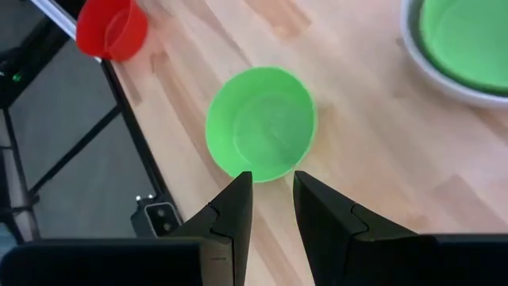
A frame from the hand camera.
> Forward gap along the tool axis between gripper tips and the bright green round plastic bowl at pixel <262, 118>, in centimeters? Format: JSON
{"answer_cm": 20.1}
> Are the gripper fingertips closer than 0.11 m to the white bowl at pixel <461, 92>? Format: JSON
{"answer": false}
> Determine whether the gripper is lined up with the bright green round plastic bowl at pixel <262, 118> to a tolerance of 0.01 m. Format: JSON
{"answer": false}
